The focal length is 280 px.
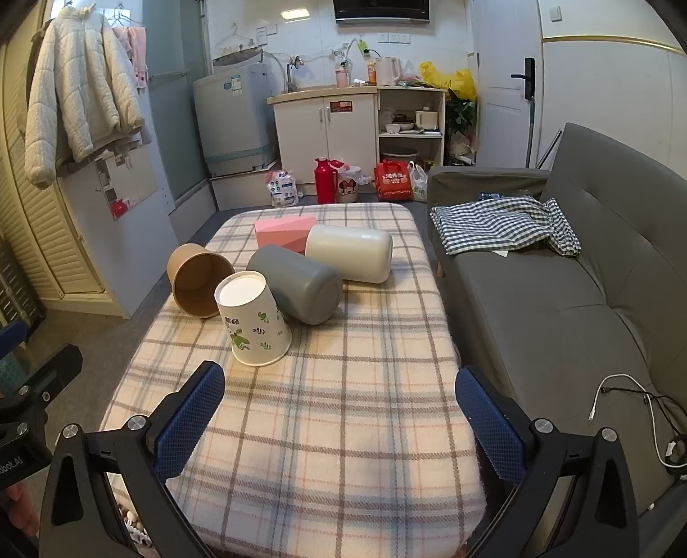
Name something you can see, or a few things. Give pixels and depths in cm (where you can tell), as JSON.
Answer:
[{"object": "cream cup", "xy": [350, 252], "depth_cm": 33.9}, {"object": "brown paper cup", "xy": [198, 279], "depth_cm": 38.6}, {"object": "white cable", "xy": [653, 419]}, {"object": "pink faceted cup", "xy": [284, 231], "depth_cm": 40.7}, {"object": "grey sofa", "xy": [566, 289], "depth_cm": 61.1}, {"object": "checked cloth", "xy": [499, 225], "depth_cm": 81.8}]

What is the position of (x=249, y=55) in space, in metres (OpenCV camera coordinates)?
(-0.747, -1.805, 1.590)

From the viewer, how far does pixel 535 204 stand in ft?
2.76

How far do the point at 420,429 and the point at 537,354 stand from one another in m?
0.44

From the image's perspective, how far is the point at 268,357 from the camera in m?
0.28

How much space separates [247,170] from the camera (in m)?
1.86

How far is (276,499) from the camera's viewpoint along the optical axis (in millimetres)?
167

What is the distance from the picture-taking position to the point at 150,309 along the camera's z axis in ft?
3.76

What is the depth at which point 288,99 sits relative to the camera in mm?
1611

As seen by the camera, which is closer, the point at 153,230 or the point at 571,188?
the point at 571,188

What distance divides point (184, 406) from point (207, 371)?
20 mm

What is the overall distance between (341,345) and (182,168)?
1890mm

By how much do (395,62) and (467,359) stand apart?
6.396ft

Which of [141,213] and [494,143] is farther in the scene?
[494,143]

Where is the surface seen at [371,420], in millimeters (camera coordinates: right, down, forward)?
(25, 126, 225)

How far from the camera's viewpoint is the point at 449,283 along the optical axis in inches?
32.58

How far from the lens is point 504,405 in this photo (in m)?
0.07
